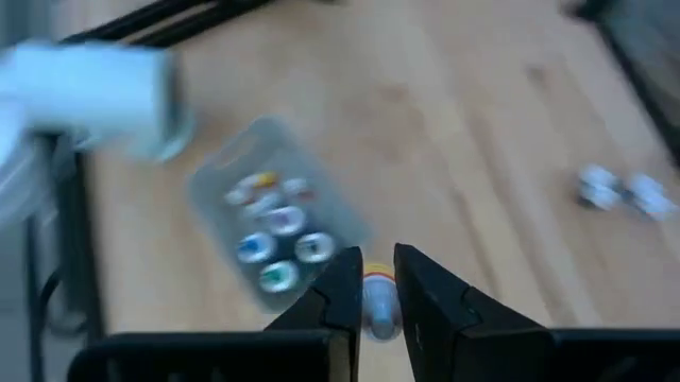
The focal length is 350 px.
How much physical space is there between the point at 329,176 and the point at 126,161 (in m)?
0.312

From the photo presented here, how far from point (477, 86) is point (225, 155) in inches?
13.63

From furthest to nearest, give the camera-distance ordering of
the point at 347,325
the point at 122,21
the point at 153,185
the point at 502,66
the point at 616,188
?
the point at 122,21
the point at 153,185
the point at 502,66
the point at 616,188
the point at 347,325

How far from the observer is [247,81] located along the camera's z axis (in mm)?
498

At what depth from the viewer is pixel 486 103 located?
425mm

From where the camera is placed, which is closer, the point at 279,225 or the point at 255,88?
the point at 279,225

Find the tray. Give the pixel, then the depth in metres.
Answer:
(266,212), 0.442 metres

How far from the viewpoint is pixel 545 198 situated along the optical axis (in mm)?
390

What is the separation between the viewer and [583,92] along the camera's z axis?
406 mm

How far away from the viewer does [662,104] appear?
0.387 meters

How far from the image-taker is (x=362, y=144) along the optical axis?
0.445 metres

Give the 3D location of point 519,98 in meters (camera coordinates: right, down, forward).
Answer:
(0.216, -0.119, 0.419)

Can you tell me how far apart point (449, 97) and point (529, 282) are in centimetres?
23.9

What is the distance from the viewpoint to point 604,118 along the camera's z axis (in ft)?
1.298

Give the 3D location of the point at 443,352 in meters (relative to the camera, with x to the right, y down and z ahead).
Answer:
(0.020, 0.031, 0.067)

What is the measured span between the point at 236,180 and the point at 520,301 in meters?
0.376

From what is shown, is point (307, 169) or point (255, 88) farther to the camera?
point (255, 88)

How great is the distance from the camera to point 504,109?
419 millimetres
